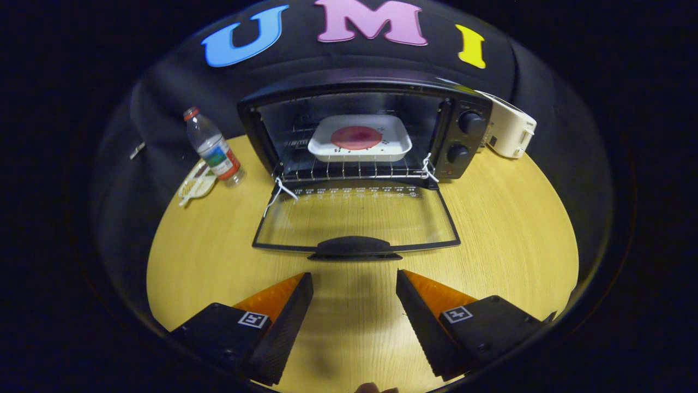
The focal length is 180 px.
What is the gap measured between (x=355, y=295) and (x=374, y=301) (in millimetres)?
26

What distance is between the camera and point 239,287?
190 mm

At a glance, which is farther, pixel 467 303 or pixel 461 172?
pixel 461 172

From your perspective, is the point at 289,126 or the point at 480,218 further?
the point at 289,126

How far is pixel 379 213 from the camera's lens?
0.26 meters

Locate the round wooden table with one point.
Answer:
[507,240]

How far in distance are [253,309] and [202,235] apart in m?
0.28

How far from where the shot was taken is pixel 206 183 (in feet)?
0.97

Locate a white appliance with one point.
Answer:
[510, 131]

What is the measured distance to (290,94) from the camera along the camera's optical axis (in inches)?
5.72

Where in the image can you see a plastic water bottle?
(214, 147)

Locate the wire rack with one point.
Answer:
(349, 170)

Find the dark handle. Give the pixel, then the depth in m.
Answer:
(354, 247), 0.188 m

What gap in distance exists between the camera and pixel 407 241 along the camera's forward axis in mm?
232

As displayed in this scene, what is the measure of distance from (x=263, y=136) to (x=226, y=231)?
19.4 cm

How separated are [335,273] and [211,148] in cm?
29.6

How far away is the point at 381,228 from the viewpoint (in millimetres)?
246

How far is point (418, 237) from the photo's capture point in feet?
0.77

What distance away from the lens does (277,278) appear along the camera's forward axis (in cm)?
20.4

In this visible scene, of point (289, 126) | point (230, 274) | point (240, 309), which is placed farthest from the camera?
point (289, 126)

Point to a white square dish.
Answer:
(360, 139)

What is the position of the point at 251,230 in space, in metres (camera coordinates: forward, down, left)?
(0.250, 0.049, 0.163)

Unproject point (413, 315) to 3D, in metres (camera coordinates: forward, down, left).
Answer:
(0.092, 0.085, -0.040)
